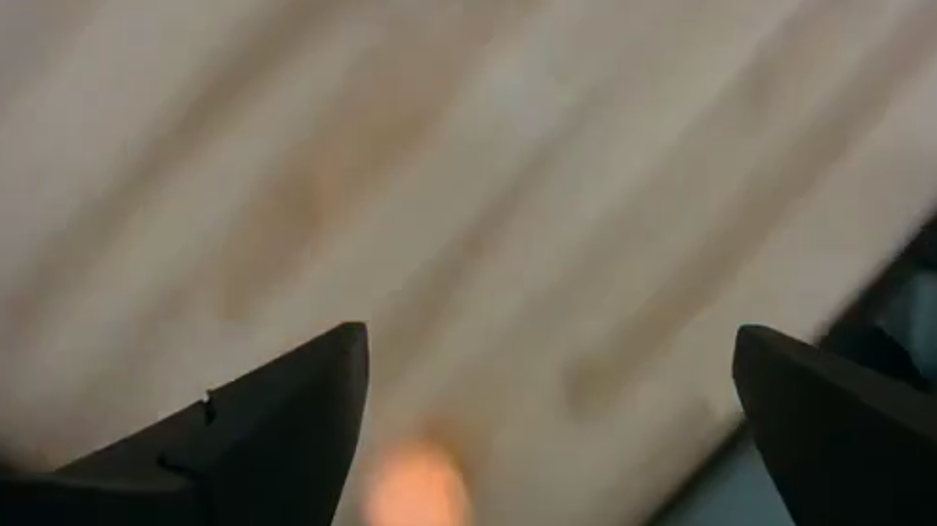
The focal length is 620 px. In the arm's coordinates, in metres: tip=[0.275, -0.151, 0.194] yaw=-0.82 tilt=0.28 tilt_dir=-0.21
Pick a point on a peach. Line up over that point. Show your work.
Peach: at (414, 498)
Where the gripper would land: (428, 205)
Error right in the image ≈ -0.013 m
Error up in the image ≈ -0.137 m
Image right, in the arm's axes = (cos(yaw), sin(yaw)) = (cos(-0.82), sin(-0.82)) = (0.682, -0.731)
Image up, in the arm's axes = (-sin(yaw), cos(yaw)) = (0.731, 0.682)
Move = error right · image right + error up · image up = -0.013 · (0.682, -0.731) + (-0.137) · (0.731, 0.682) = (-0.109, -0.084) m
Target = tip + move = (0.275, -0.151) + (-0.109, -0.084) = (0.166, -0.235) m
Distance to move = √((-0.109)² + (-0.084)²) = 0.138 m
Lined up already (within 0.02 m)? 0.138 ≥ 0.02, so no
